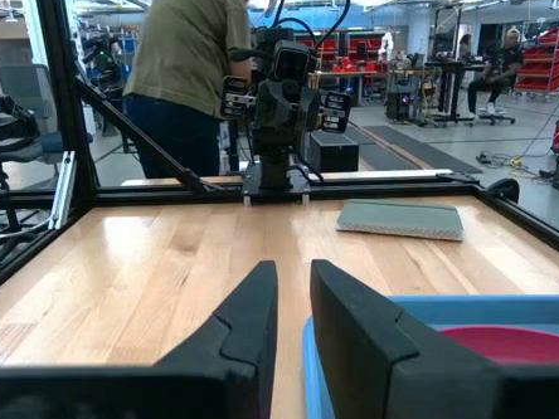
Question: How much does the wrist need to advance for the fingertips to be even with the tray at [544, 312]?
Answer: About 22.2 cm

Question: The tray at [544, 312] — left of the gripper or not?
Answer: No

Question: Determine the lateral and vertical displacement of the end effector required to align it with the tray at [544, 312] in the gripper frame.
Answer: 25.2 cm right and 16.6 cm down

